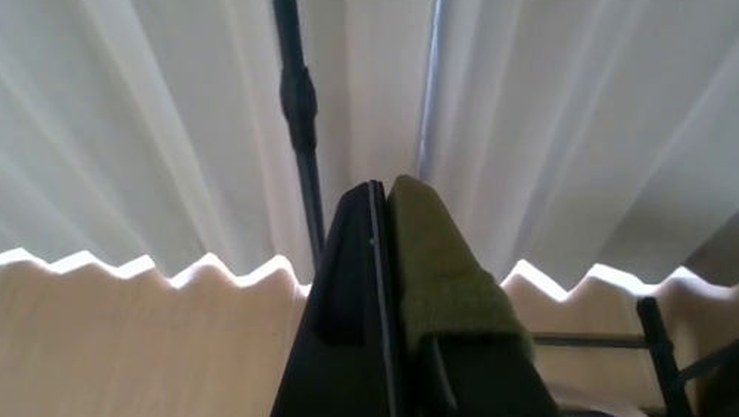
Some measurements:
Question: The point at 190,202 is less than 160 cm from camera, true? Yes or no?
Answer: Yes.

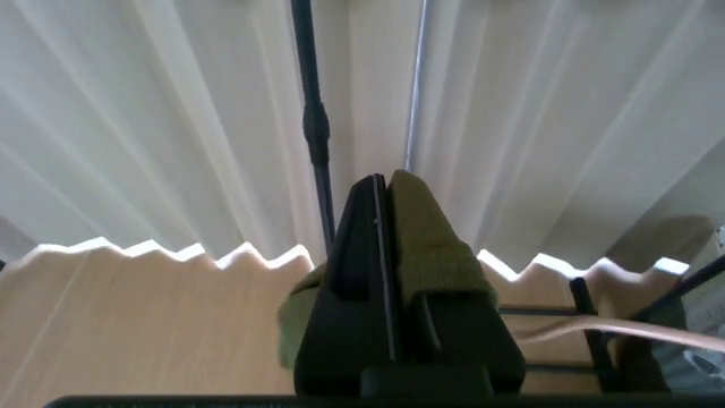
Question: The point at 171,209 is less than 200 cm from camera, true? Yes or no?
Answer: Yes.

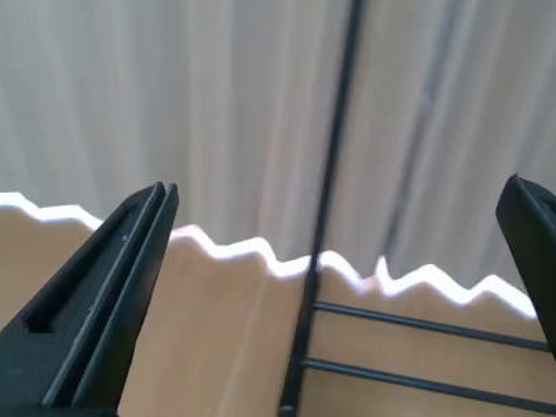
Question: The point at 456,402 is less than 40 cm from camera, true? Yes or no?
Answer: No.

